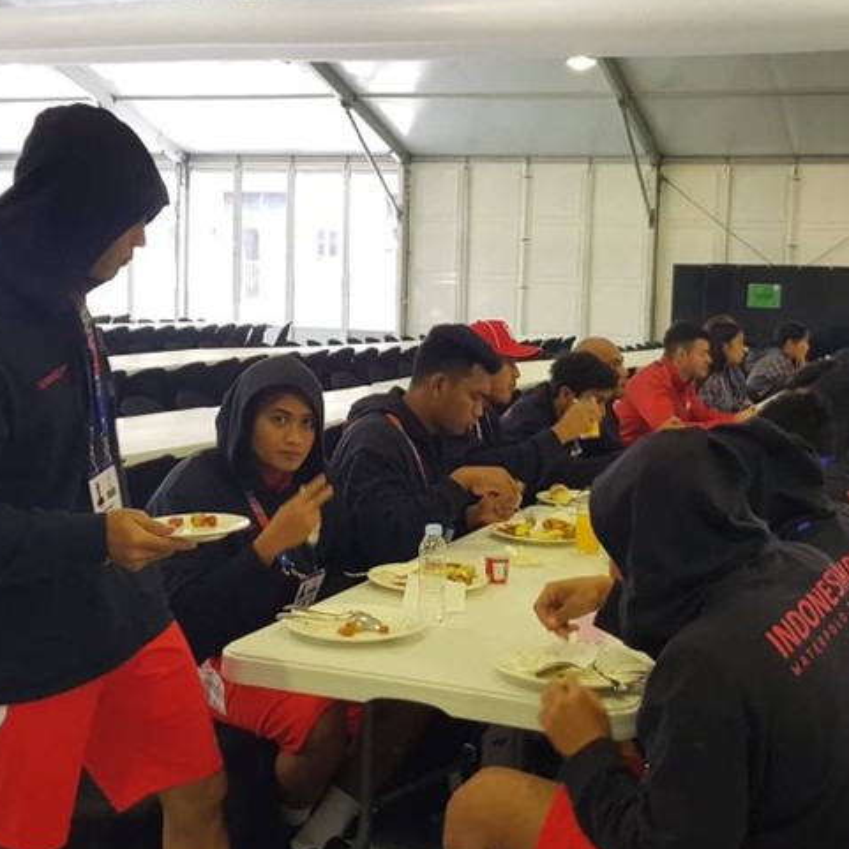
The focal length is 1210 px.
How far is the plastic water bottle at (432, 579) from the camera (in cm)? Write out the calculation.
Edges: (431, 523), (430, 624)
Physical size ≈ 22.6 cm
Size in the image = √((431 − 430)² + (624 − 523)²) = 101 px
Distance = focal length × physical size ÷ size in the image = 1210 × 22.6 ÷ 101 = 270.8 cm
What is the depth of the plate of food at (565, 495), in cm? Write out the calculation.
Edges: (537, 494), (587, 502)
Physical size ≈ 17.0 cm
Size in the image = √((587 − 537)² + (502 − 494)²) = 51 px
Distance = focal length × physical size ÷ size in the image = 1210 × 17.0 ÷ 51 = 403.3 cm
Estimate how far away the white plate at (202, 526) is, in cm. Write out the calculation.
Edges: (156, 521), (250, 521)
Physical size ≈ 16.9 cm
Size in the image = 250 − 156 = 94 px
Distance = focal length × physical size ÷ size in the image = 1210 × 16.9 ÷ 94 = 217.5 cm
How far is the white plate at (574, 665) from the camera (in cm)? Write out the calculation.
Edges: (496, 664), (648, 675)
Physical size ≈ 27.2 cm
Size in the image = √((648 − 496)² + (675 − 664)²) = 152 px
Distance = focal length × physical size ÷ size in the image = 1210 × 27.2 ÷ 152 = 216.5 cm
